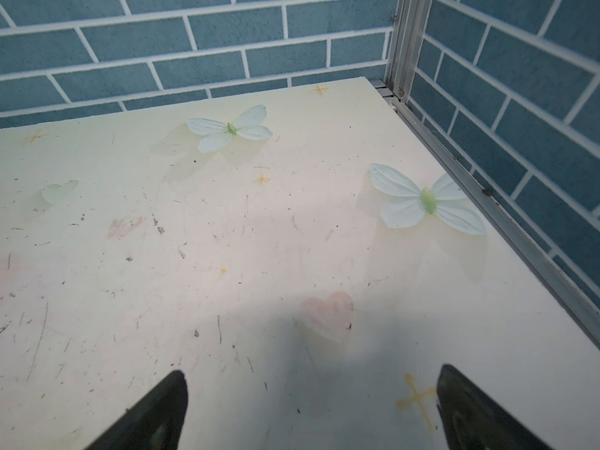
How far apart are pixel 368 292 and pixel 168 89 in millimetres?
394

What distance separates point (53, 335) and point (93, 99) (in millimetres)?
337

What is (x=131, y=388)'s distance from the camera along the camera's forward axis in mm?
151

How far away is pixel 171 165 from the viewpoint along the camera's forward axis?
11.33 inches

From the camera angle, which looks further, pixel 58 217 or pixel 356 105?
pixel 356 105

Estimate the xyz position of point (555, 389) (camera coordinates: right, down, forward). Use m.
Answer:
(0.147, 0.088, 0.137)

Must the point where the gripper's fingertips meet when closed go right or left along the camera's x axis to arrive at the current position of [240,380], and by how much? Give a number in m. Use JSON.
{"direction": "left", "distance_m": 0.037}

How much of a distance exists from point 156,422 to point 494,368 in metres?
0.176

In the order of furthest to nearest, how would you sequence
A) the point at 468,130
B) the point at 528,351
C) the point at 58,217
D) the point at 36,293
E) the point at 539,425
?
the point at 468,130
the point at 58,217
the point at 36,293
the point at 528,351
the point at 539,425

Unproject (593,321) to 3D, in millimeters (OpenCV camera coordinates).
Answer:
(236, 72, 193)

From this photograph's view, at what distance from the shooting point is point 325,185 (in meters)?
0.253

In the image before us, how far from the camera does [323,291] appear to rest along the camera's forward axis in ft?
0.600

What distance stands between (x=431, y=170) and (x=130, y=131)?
36.6cm

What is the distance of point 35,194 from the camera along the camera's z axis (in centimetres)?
27.1

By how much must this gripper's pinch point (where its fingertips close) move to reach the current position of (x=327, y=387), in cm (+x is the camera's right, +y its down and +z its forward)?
(1.4, 3.5, 5.2)

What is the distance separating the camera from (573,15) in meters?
0.201

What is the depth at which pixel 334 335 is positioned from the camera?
0.163 m

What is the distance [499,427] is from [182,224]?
237 millimetres

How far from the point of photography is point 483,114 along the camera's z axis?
29.5cm

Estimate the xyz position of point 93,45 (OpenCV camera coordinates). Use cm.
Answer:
(-26.1, -21.2, 34.0)

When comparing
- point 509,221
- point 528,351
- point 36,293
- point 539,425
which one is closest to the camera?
point 539,425

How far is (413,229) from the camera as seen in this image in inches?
8.41

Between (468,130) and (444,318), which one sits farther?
(468,130)

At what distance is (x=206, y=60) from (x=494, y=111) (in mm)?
374

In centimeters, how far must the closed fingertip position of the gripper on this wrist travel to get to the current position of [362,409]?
7.0

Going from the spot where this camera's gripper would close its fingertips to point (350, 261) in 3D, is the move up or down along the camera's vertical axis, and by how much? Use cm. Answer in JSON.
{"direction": "up", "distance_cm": 2.7}

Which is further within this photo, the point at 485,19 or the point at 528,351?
the point at 485,19
